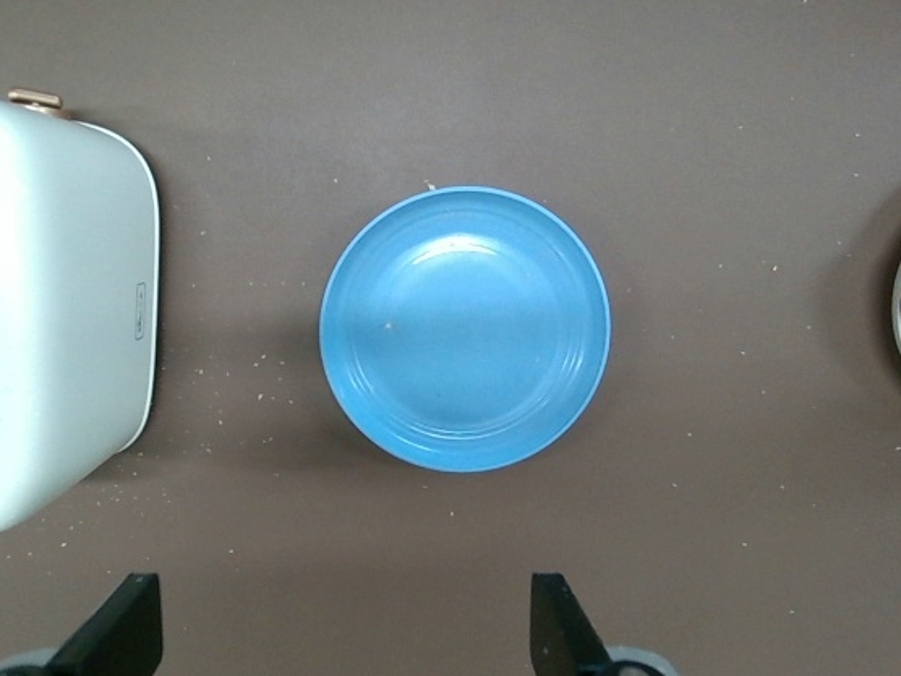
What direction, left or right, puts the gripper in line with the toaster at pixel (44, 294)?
Left.

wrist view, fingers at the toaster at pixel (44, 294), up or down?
Up.

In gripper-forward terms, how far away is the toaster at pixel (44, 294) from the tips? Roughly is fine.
140 millimeters.

